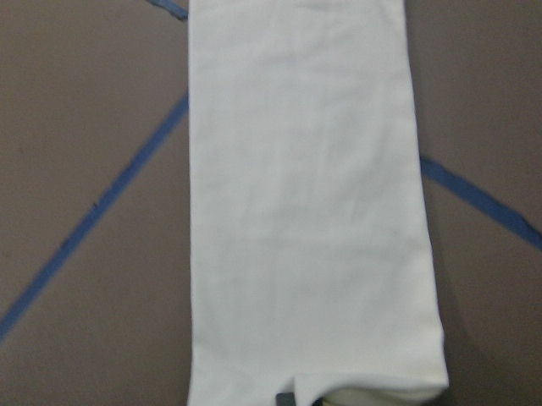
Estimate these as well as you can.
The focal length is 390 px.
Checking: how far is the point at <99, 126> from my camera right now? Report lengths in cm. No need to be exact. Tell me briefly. From the lens, the point at <99, 126> is about 27 centimetres away.
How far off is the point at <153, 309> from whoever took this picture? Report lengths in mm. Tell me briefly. The distance between the lens and the point at <153, 309> is 221 millimetres.
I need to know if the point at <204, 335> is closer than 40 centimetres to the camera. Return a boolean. True
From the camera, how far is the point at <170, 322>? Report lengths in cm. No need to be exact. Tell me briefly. The point at <170, 322> appears at a camera distance of 22 centimetres.
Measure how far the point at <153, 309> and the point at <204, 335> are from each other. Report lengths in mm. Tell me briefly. The 3D distance between the point at <153, 309> and the point at <204, 335> comes to 35 millimetres.
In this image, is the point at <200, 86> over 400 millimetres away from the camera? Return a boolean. False
